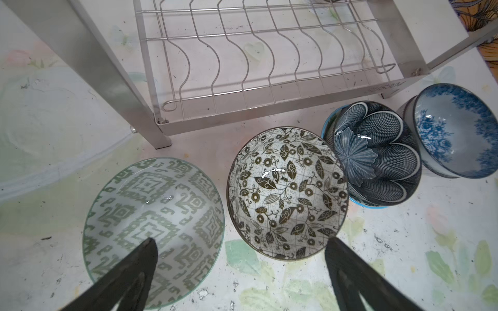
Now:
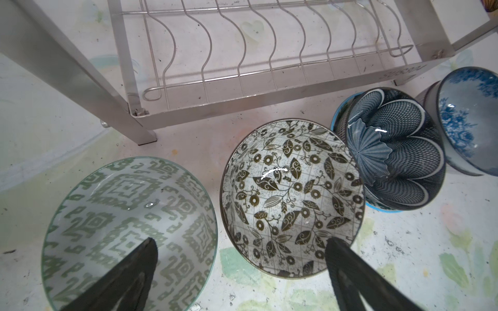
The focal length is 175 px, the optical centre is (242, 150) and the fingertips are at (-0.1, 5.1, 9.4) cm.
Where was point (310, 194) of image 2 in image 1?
[304, 192]
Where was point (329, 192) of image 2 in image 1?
[320, 190]
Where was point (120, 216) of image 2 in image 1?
[140, 209]
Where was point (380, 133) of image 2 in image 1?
[367, 140]
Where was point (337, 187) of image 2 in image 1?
[326, 185]
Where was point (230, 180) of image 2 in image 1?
[235, 178]
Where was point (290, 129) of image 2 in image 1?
[285, 135]
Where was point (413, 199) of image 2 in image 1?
[393, 197]
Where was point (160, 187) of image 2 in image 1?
[175, 185]
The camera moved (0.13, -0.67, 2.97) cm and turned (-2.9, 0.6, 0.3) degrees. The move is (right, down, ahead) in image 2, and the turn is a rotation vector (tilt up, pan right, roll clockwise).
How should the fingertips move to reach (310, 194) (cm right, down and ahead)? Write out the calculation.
Same point in image 1: (304, 192)
Lens distortion: small
Without the rotation = (304, 192) rotated by (2.9, -0.6, -0.3) degrees = (301, 182)
Disparity in y = 182 − 194 = -12 px
Pixels from centre = 182 − 150 = 32 px
Depth = (focal length × move down − pixels from centre × move ahead) ÷ disparity = (175 × (-0.67) − 32 × 2.97) ÷ (-12) = (-117.25 − 95.04) ÷ (-12) = -212.29 ÷ (-12) = 17.7 cm
Right of the camera ≈ 6.8 cm
Down from the camera ≈ 4.2 cm
From the fingertips = (right, down, depth) − fingertips = (6.8, 4.2, 17.7) − (-0.1, 5.1, 9.4) = (6.9, -0.9, 8.3) cm
Between the fingers? no
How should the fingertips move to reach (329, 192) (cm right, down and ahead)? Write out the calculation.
Same point in image 1: (320, 190)
Lens distortion: small
Without the rotation = (320, 190) rotated by (2.9, -0.6, -0.3) degrees = (317, 180)
Disparity in x = 317 − 329 = -12 px
Pixels from centre = 317 − 242 = 75 px
Depth = (focal length × move right − pixels from centre × move ahead) ÷ disparity = (175 × 0.13 − 75 × 2.97) ÷ (-12) = (22.75 − 222.75) ÷ (-12) = -200 ÷ (-12) = 16.7 cm
Right of the camera ≈ 8.3 cm
Down from the camera ≈ 3.8 cm
From the fingertips = (right, down, depth) − fingertips = (8.3, 3.8, 16.7) − (-0.1, 5.1, 9.4) = (8.4, -1.3, 7.3) cm
Between the fingers? no
